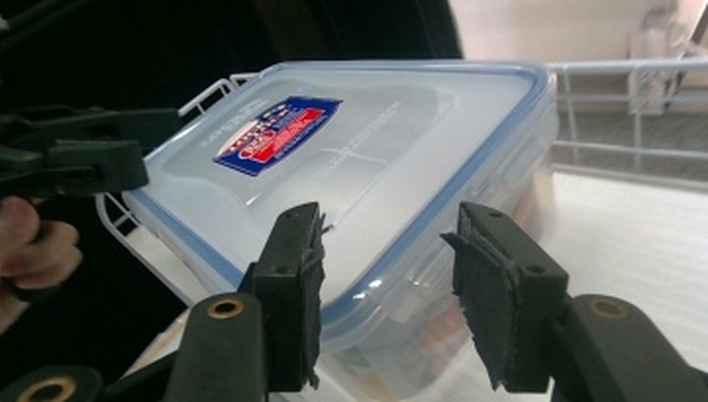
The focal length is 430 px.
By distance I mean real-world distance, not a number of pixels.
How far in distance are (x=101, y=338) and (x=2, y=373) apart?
0.23 m

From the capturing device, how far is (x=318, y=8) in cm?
139.7

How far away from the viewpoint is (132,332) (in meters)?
1.28

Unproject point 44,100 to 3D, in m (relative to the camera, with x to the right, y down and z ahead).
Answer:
(-0.719, -0.232, 0.984)

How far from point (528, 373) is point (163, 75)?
1262 millimetres

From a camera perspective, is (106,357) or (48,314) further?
(106,357)

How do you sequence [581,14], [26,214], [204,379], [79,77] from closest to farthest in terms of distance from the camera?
[204,379]
[26,214]
[79,77]
[581,14]

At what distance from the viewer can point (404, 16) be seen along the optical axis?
1.39 m

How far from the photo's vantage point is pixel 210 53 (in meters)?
1.23

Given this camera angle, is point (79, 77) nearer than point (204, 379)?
No

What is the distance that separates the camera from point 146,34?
1095 mm

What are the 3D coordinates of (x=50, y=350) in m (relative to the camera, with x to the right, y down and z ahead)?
(-0.822, 0.403, 1.128)

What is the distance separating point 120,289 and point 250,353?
1362 millimetres

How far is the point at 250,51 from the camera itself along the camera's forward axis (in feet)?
4.32

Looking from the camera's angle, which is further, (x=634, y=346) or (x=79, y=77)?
(x=79, y=77)

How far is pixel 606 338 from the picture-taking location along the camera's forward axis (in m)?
0.06

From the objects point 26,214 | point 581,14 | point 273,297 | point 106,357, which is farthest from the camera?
point 581,14

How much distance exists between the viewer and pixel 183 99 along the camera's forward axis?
1.20 meters

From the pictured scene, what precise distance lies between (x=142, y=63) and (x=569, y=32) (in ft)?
4.57

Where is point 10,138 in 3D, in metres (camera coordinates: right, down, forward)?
(-0.193, -0.035, 0.237)

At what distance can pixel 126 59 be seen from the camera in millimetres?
1076

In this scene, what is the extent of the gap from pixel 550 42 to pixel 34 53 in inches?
62.54
